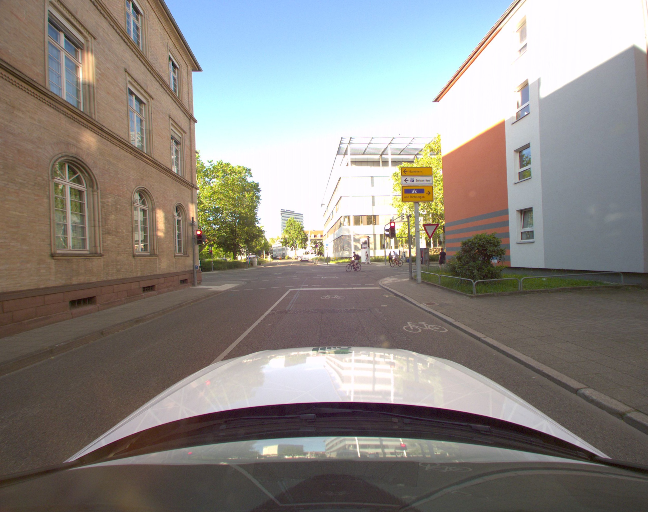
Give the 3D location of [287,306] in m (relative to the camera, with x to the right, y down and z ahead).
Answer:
(-1.29, 1.59, 7.58)

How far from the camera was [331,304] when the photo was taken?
774cm

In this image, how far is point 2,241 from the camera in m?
5.32

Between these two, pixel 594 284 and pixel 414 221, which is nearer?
pixel 594 284

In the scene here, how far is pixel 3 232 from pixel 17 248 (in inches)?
16.2

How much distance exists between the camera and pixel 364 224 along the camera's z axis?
156ft

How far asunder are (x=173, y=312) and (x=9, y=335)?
322 cm

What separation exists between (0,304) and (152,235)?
5963 millimetres

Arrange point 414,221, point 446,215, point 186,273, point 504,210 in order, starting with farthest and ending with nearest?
point 414,221, point 446,215, point 186,273, point 504,210

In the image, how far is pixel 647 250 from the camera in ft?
23.7

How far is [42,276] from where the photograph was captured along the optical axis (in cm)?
612

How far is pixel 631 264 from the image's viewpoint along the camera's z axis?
24.4 ft

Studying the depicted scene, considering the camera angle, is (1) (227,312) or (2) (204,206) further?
(2) (204,206)

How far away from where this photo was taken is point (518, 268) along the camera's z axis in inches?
457

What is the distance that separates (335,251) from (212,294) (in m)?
48.8

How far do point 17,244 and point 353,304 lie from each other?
331 inches

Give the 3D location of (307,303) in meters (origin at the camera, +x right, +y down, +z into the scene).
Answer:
(-0.67, 1.56, 7.84)

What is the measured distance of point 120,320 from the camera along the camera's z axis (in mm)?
6513

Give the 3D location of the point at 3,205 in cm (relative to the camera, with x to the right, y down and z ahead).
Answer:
(-721, -107, 538)

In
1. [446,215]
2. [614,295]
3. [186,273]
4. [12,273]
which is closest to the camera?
[12,273]

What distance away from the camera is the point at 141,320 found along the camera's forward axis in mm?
6752

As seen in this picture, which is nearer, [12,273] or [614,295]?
[12,273]

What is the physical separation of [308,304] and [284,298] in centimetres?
163
